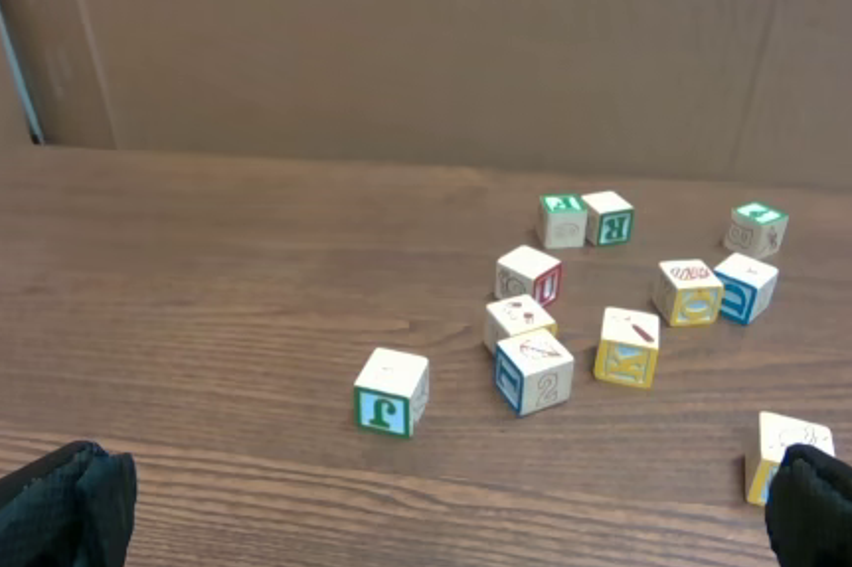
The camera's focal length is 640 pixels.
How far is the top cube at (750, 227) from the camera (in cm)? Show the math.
Real size ≈ 3.6 cm
Edge pixels: (733, 222), (782, 238)
Apparent size = sqrt((782 - 733)^2 + (238 - 222)^2) = 52 px
Depth = focal length * real size / apparent size = 640 * 3.6 / 52 = 44.3 cm
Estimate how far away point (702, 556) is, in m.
0.266
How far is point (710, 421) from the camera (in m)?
0.332
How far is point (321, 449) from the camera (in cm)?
31.7
